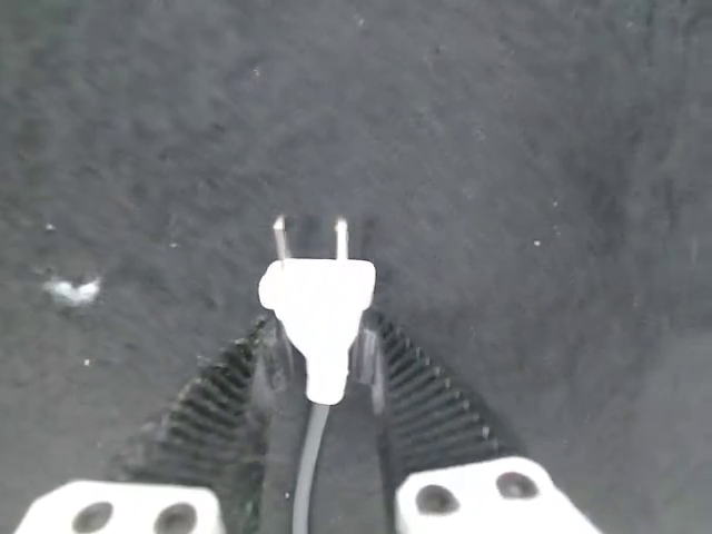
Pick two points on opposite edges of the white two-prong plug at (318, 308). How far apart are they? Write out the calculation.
Physical span ≈ 2.4 cm
Edges: (259, 293), (360, 319)
Apparent span = sqrt((360 - 259)^2 + (319 - 293)^2) = 104 px
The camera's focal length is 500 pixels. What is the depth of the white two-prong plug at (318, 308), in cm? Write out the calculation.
Distance = focal length * physical span / apparent span = 500 * 2.4 / 104 = 11.5 cm
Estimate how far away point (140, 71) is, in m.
0.098
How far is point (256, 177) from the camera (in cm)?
10.9
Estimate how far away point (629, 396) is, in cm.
14.5
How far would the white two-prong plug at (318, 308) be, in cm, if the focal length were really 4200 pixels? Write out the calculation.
Distance = focal length * physical span / apparent span = 4200 * 2.4 / 104 = 96.9 cm
